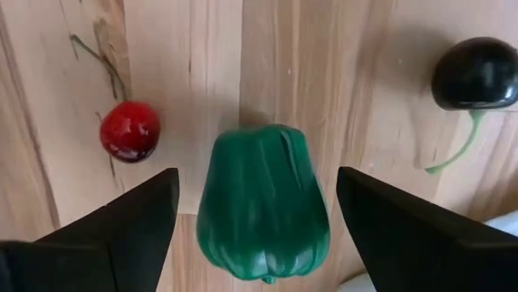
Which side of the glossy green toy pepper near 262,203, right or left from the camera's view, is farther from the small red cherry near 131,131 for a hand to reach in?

right

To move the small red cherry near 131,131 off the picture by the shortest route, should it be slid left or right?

left

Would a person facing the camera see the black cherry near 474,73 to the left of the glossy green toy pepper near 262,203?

yes

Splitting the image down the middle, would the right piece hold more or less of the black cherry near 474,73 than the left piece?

more

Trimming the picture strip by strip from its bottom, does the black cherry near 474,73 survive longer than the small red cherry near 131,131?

yes

